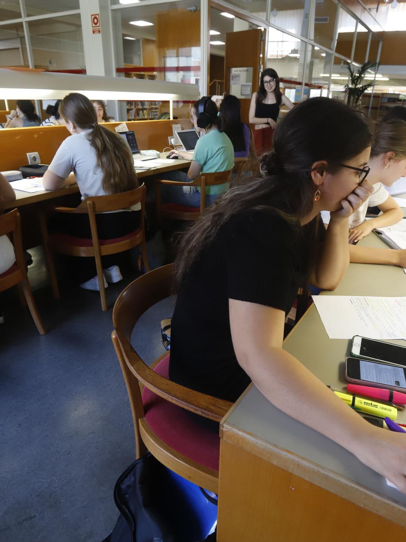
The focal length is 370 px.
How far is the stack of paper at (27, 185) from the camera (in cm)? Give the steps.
Endpoints: (11, 186), (42, 183)
Actual size ≈ 19.3 cm
Apparent size = √((42 - 11)² + (186 - 183)²) = 31 px
Depth = focal length × actual size / apparent size = 370 × 19.3 / 31 = 230.4 cm
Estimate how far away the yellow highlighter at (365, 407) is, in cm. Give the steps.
Endpoints: (333, 392), (397, 411)
Actual size ≈ 11.9 cm
Apparent size = √((397 - 333)² + (411 - 392)²) = 67 px
Depth = focal length × actual size / apparent size = 370 × 11.9 / 67 = 65.7 cm
